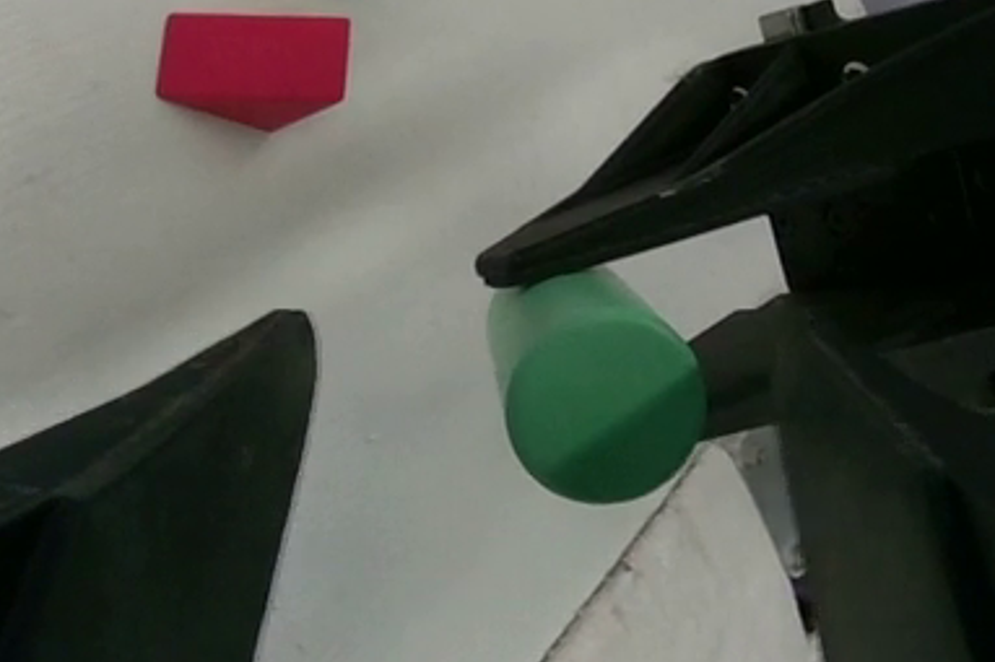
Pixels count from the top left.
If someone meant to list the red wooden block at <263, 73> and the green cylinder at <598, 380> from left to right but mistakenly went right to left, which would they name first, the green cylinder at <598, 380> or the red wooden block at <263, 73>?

the green cylinder

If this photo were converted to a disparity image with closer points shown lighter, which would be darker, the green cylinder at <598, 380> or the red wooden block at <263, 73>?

the red wooden block

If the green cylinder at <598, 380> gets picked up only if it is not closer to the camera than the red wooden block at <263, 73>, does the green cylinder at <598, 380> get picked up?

no

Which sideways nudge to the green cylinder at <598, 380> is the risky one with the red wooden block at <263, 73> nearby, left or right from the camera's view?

left

